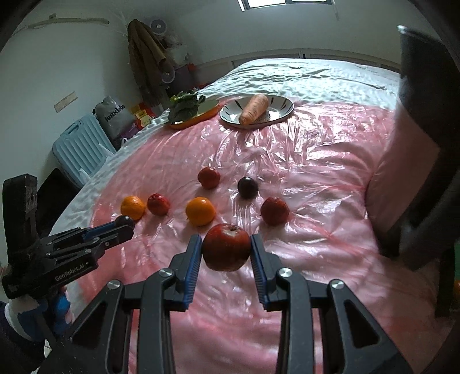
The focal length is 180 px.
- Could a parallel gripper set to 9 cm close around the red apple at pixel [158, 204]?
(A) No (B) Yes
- (B)
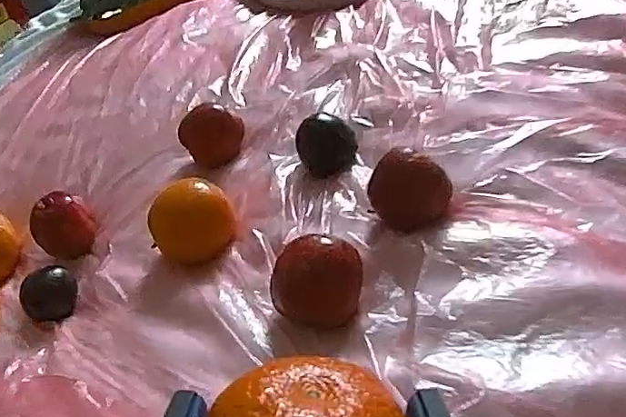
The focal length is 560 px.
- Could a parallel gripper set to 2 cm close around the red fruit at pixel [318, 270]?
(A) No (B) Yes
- (A)
